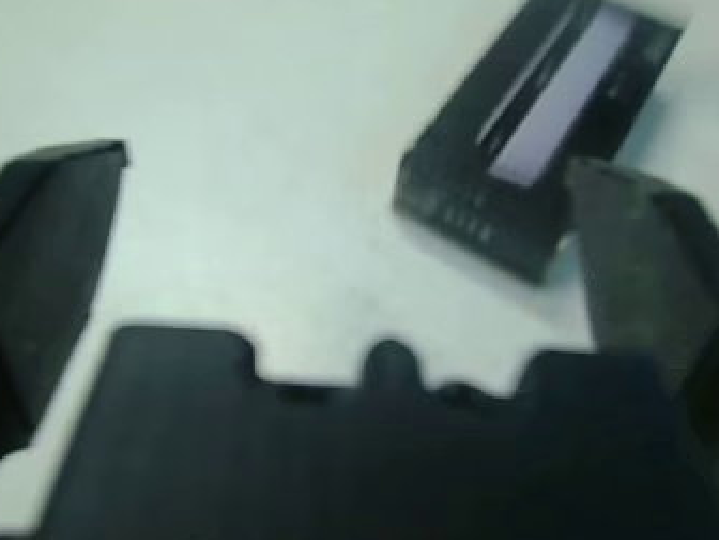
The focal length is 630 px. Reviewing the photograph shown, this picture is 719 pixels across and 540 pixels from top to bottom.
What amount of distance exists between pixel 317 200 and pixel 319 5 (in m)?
0.11

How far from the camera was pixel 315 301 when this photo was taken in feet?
0.63

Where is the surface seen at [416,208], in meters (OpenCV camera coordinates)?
(0.018, -0.020, 0.205)

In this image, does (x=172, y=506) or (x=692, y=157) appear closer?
(x=172, y=506)

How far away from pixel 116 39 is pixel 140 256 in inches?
4.09

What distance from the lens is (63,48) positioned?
23.8 centimetres

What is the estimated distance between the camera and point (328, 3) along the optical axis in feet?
0.90

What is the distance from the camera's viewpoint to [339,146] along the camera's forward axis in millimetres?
229

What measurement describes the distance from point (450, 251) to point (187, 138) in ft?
0.34

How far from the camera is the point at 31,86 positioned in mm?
224

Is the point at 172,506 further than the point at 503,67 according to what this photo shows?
No

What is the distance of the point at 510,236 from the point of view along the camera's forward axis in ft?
0.62

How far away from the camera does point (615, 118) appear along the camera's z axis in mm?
210

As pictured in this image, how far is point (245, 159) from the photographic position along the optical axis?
0.731 feet

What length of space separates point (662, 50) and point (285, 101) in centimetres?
14.0

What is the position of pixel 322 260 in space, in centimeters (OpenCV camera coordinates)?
(-1.2, -0.3, 20.0)

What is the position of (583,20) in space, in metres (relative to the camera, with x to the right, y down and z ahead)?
(0.084, -0.093, 0.231)

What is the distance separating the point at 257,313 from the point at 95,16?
0.15 metres

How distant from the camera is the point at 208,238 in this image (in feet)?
0.67

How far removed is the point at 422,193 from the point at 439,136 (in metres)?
0.02
